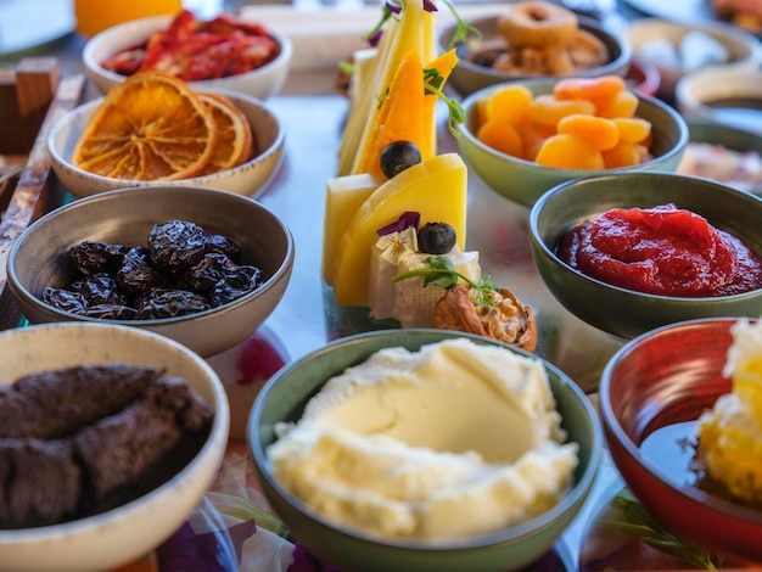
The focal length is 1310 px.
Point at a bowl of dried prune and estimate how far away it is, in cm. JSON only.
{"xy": [157, 264], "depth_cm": 51.4}
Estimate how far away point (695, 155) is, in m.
0.74
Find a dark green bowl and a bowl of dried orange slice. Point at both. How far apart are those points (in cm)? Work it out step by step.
Dark green bowl: at (545, 178), depth ≈ 58.9 cm
Bowl of dried orange slice: at (167, 140), depth ≈ 60.4 cm
Difference in the image plane ≈ 17.4 cm
Depth difference = 60.4 - 58.9 = 1.5 cm
Distance = √(difference in the image plane² + depth difference²) = √(17.4² + 1.5²) = 17.5 cm
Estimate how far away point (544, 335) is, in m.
0.54
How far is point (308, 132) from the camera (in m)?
0.71
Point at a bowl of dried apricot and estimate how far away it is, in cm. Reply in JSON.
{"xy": [565, 134], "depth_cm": 59.8}
